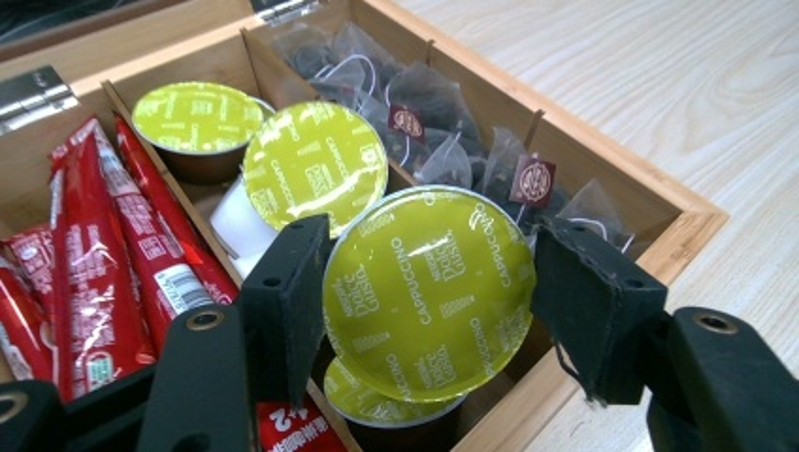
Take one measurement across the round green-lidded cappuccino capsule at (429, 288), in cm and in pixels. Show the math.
Real size ≈ 4.8 cm
Edges: (429, 187), (429, 400)
Size in pixels = 400 - 187 = 213 px
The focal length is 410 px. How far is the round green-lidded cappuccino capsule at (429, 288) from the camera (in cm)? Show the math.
Depth = focal length * real size / size in pixels = 410 * 4.8 / 213 = 9.2 cm
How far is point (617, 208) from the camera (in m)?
0.17
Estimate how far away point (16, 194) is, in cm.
19.0
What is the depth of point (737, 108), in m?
0.30
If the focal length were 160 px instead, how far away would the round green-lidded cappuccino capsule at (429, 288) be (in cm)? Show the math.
Depth = focal length * real size / size in pixels = 160 * 4.8 / 213 = 3.6 cm
